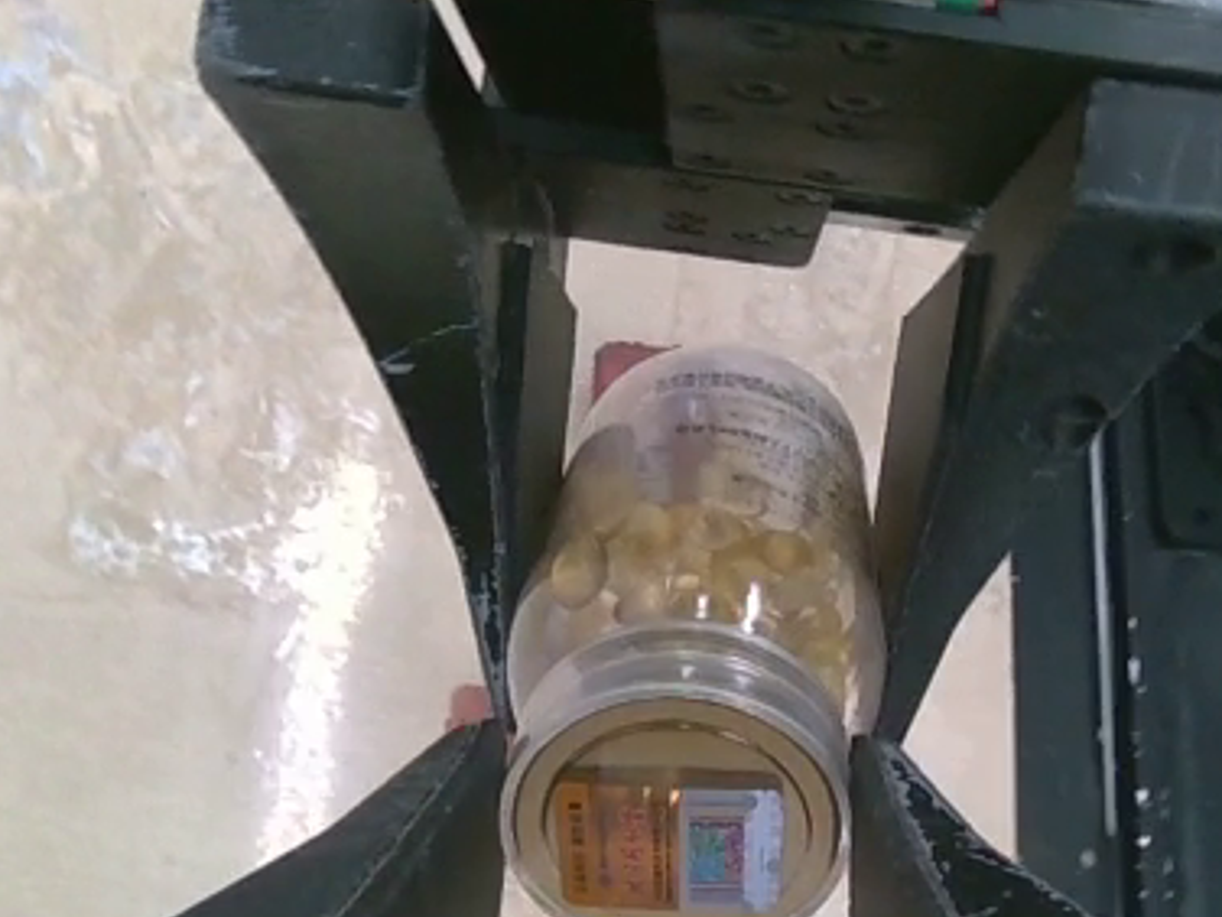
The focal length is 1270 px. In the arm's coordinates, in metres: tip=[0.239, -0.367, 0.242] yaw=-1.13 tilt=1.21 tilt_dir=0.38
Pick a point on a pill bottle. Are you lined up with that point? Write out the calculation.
Pill bottle: pixel (700, 629)
Going straight down, the gripper lands at: (675, 769)
Error right in the image ~ 0.001 m
Error up in the image ~ 0.015 m
Image right, in the arm's axes = (cos(yaw), sin(yaw)) = (cos(-1.13), sin(-1.13)) = (0.427, -0.904)
Image up, in the arm's axes = (-sin(yaw), cos(yaw)) = (0.904, 0.427)
Move = error right * image right + error up * image up = 0.001 * (0.427, -0.904) + 0.015 * (0.904, 0.427) = (0.014, 0.006) m
Target = tip + move = (0.239, -0.367) + (0.014, 0.006) = (0.253, -0.361) m
Distance to move = sqrt(0.014**2 + 0.006**2) = 0.015 m
Lined up (within 0.02 m)? 0.015 < 0.02, so yes
